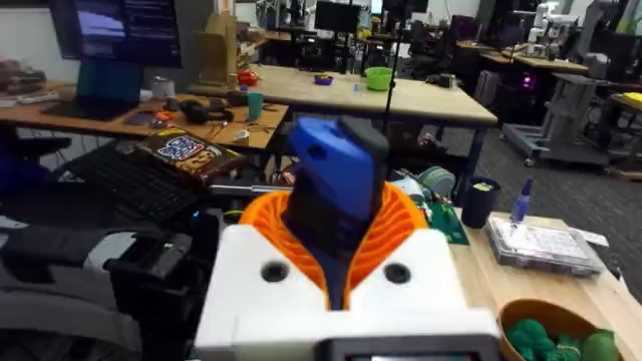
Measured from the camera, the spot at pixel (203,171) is 89 centimetres away.
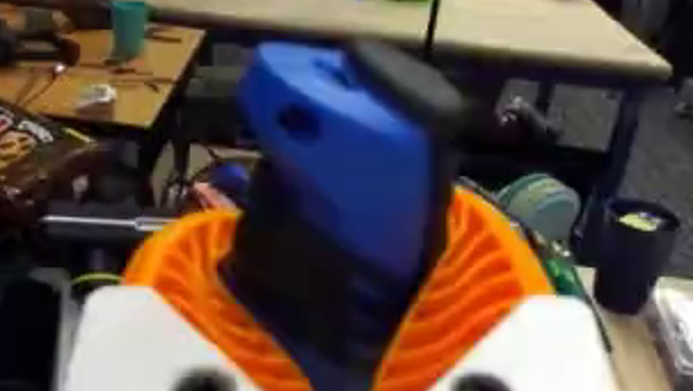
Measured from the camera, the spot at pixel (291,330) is 17 centimetres away.
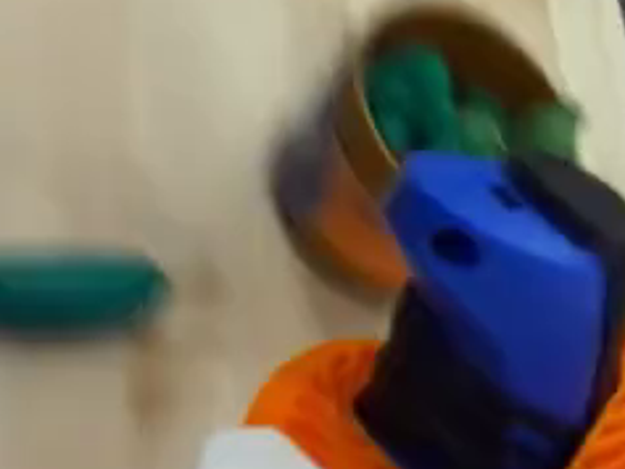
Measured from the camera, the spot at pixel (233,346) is 46 centimetres away.
